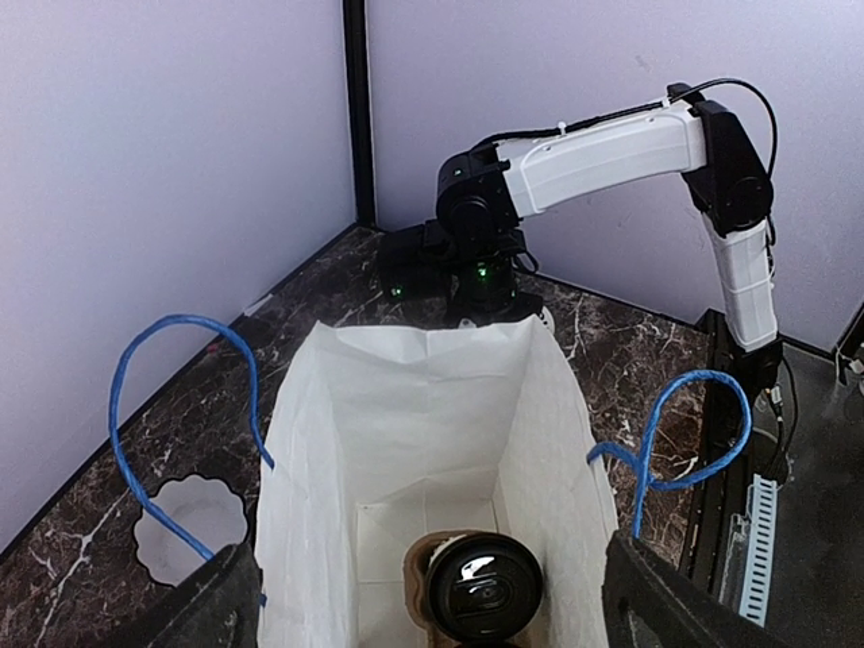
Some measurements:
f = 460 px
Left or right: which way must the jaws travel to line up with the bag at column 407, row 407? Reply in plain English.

Horizontally, the bag is offset from the gripper to the left.

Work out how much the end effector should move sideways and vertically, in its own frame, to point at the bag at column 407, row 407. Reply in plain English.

To line the gripper up with the bag at column 407, row 407 in its own frame, it should move 0.015 meters left and 0.115 meters down.

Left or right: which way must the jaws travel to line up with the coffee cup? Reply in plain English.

Horizontally, the coffee cup is offset from the gripper to the right.

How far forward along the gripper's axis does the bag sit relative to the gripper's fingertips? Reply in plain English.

The along-axis distance from the fingertips to the bag works out to 0.238 meters.

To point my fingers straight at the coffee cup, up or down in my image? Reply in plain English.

For the jaws to point directly at the coffee cup, the camera frame direction is down.

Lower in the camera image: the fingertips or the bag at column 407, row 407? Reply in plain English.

In the camera image, the fingertips appear lower than the bag at column 407, row 407.

